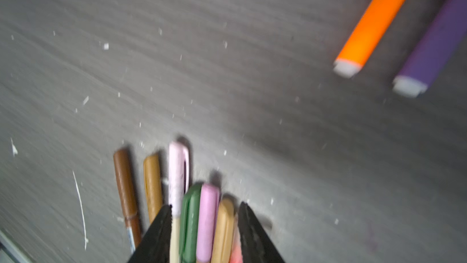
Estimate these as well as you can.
the frosted pen cap at pixel x=179, y=162 lateral offset from jaws = 2.2 cm left
the frosted pen cap at pixel x=179, y=162 distance along gripper axis = 6.2 cm
the purple pen at pixel x=435, y=42 left/right from fingers = 13.1 cm right
the purple pen at pixel x=435, y=42 z-depth = 10.9 cm
